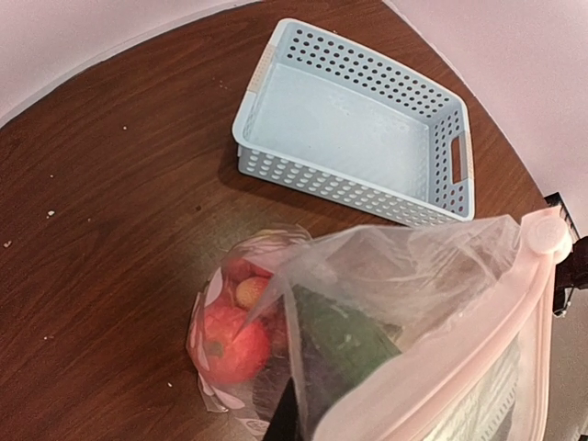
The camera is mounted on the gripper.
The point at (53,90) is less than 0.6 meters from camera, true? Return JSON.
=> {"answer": true}
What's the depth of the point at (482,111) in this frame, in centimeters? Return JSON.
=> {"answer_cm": 54.5}
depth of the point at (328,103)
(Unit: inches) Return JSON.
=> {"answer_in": 16.4}
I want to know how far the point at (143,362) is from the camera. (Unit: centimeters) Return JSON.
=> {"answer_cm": 27.3}
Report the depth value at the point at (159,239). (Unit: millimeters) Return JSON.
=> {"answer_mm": 311}
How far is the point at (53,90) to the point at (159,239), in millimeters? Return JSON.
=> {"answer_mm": 284}
